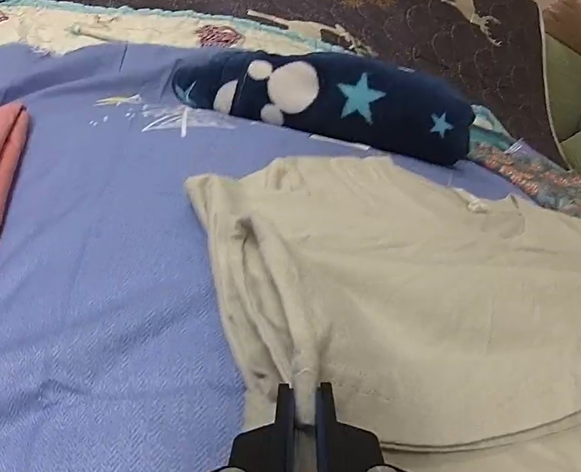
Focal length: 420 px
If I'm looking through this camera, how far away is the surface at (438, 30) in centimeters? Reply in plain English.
By my estimate, the surface at (438, 30) is 105.5 cm from the camera.
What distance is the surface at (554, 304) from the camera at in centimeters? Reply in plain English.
The camera is separated from the surface at (554, 304) by 24.0 cm.
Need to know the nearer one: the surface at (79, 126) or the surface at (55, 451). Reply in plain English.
Between the surface at (79, 126) and the surface at (55, 451), the lens is nearest to the surface at (55, 451).
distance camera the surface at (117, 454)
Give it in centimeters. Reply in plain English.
The surface at (117, 454) lies at roughly 14.1 cm from the camera.
